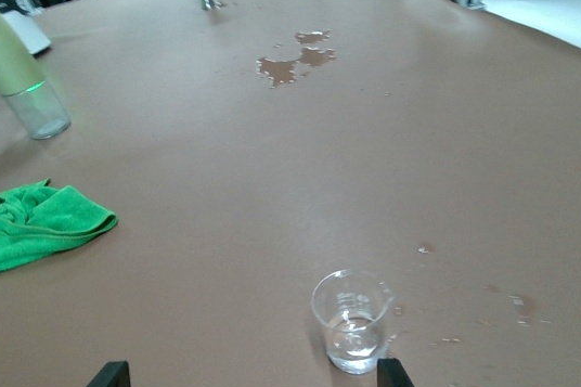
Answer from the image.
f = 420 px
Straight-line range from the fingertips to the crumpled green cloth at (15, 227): 0.413 metres.
